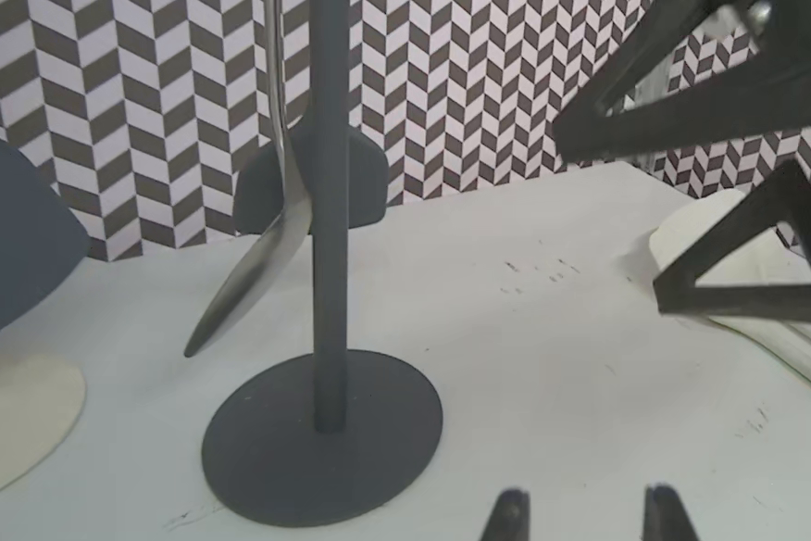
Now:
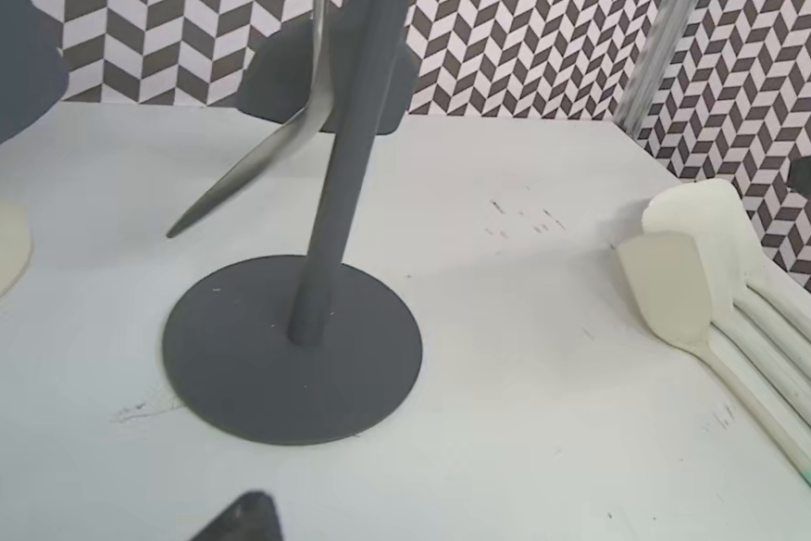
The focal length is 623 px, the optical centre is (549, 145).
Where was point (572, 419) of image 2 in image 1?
[599, 452]
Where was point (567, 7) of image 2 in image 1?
[552, 63]
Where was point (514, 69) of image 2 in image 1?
[515, 133]
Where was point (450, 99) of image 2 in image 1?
[460, 176]
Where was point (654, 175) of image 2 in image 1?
[673, 201]
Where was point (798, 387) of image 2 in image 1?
out of view
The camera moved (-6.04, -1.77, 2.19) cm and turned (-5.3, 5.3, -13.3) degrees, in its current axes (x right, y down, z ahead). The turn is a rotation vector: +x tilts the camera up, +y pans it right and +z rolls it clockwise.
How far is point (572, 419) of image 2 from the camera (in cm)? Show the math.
In image 1: (599, 452)
Lens distortion: small, but non-square pixels can throw off triangulation
Estimated depth ≈ 40.6 cm
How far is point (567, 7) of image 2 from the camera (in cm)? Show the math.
In image 1: (552, 63)
Lens distortion: small, but non-square pixels can throw off triangulation
Estimated depth ≈ 77.3 cm
